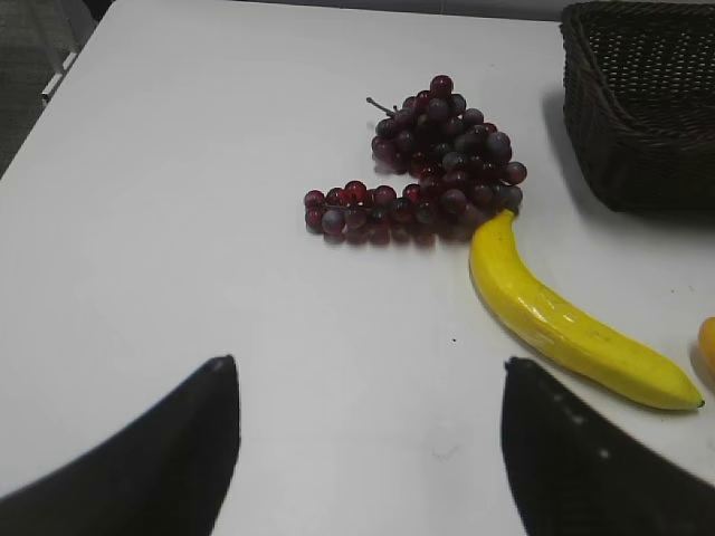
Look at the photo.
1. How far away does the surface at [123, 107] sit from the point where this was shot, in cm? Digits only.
53.5
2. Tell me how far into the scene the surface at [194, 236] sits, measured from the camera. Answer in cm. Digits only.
44.0
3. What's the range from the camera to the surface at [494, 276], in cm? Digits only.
39.1
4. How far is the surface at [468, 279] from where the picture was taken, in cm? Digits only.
42.1
